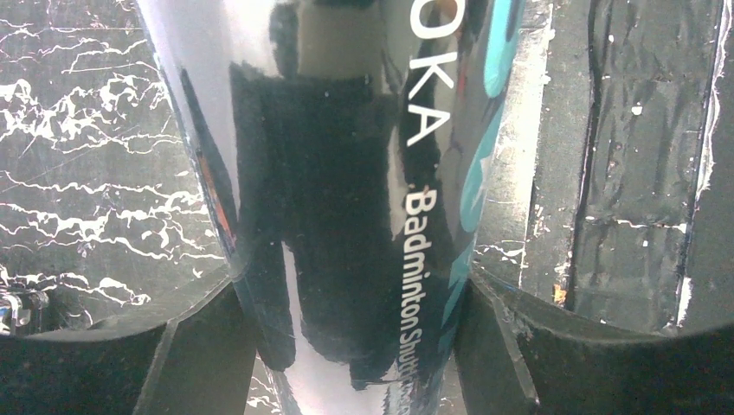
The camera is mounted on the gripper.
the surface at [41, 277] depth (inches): 15
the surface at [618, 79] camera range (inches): 10
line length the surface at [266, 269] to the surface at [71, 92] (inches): 17
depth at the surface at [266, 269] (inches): 3
